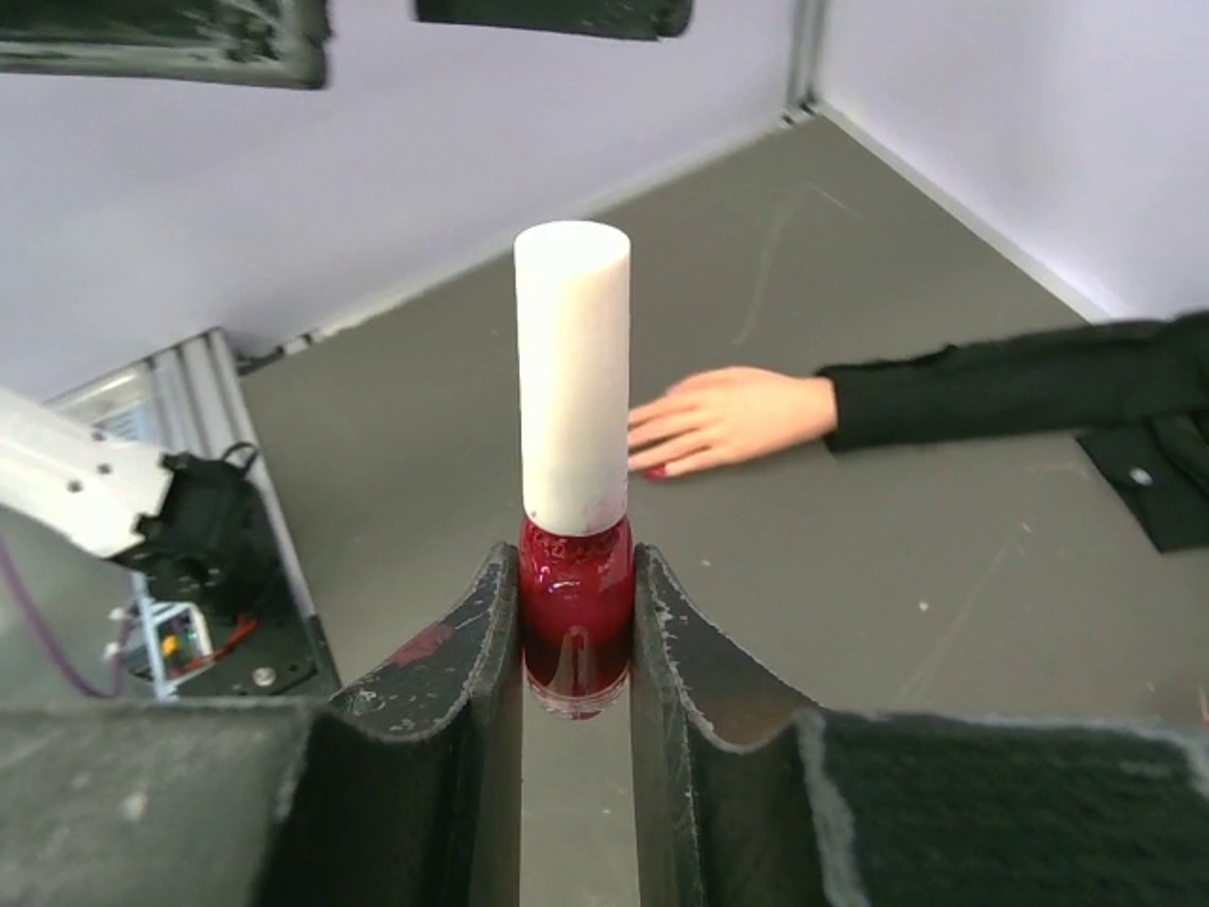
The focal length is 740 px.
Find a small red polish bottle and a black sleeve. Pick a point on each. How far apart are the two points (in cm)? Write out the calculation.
Small red polish bottle: pixel (573, 263), depth ≈ 8.9 cm
Black sleeve: pixel (1098, 376), depth ≈ 58.1 cm
Gap in the image plane ≈ 39.8 cm
Depth gap = 58.1 - 8.9 = 49.2 cm
Total distance = √(gap in the image plane² + depth gap²) = √(39.8² + 49.2²) = 63.3 cm
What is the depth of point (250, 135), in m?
0.648
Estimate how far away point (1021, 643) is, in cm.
51.8
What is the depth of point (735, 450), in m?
0.599
